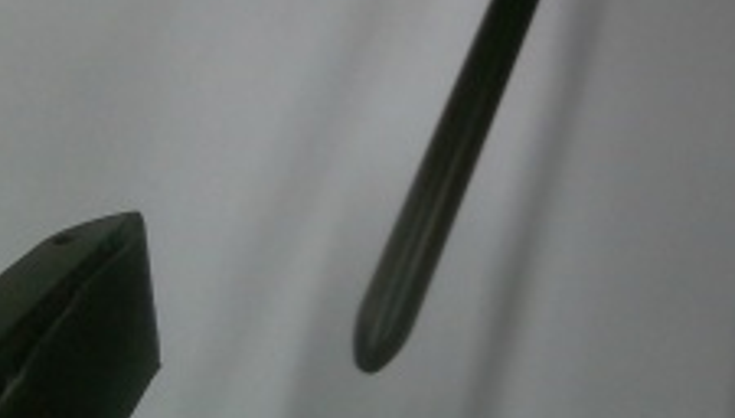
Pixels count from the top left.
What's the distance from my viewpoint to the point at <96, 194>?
17.0 cm.
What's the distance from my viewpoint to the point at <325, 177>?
16.8 cm.
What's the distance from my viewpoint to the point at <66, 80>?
18.0 cm.
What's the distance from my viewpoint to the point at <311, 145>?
17.1 cm.
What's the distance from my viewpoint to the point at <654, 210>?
16.0 cm.
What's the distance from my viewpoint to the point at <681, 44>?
17.4 cm.
